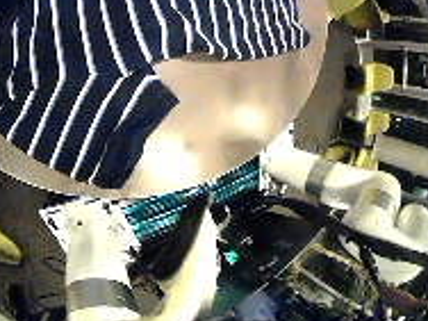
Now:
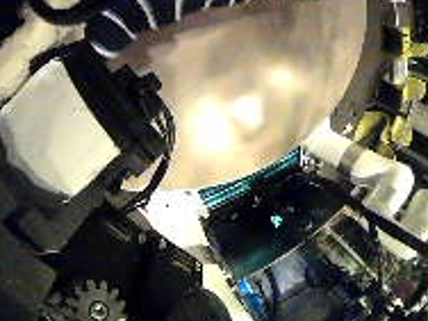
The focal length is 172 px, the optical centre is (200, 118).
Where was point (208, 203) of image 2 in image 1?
[139, 232]
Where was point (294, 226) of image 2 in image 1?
[254, 264]
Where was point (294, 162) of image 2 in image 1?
[252, 186]
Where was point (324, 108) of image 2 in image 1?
[283, 114]
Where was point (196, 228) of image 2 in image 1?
[113, 258]
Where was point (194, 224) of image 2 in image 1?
[111, 252]
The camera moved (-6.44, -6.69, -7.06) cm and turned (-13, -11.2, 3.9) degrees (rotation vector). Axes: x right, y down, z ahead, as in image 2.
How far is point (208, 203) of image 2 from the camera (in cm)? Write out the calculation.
In image 1: (139, 232)
Lens distortion: too large to triangulate
Estimated depth ≈ 42.1 cm
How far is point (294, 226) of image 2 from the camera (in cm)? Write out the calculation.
In image 1: (254, 264)
Lens distortion: too large to triangulate
Estimated depth ≈ 36.4 cm
